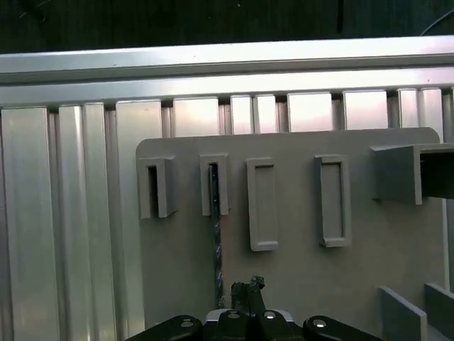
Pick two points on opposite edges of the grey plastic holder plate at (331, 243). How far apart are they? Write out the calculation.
Actual size: about 20.7 cm
Edges: (141, 242), (442, 229)
Apparent size = sqrt((442 - 141)^2 + (242 - 229)^2) = 301 px
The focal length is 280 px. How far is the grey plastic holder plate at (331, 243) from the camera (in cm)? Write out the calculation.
Depth = focal length * actual size / apparent size = 280 * 20.7 / 301 = 19.3 cm
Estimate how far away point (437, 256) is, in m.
0.193
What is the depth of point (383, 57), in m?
0.196
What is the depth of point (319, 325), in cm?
10.5
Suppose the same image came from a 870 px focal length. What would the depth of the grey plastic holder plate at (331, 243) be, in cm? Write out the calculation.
Depth = focal length * actual size / apparent size = 870 * 20.7 / 301 = 59.8 cm
